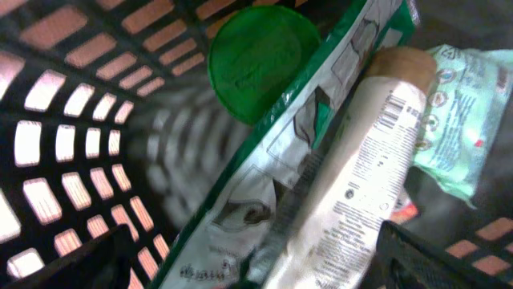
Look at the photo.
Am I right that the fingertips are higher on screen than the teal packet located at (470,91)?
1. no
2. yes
1
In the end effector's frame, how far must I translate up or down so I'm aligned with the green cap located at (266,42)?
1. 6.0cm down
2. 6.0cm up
2
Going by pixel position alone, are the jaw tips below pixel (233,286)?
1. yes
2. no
2
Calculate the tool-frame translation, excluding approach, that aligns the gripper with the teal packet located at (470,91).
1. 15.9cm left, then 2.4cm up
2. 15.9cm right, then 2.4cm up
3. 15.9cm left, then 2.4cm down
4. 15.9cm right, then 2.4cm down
2
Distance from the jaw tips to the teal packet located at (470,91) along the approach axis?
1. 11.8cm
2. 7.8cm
1
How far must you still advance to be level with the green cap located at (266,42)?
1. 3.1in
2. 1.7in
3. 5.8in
1
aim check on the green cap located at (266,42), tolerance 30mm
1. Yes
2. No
2
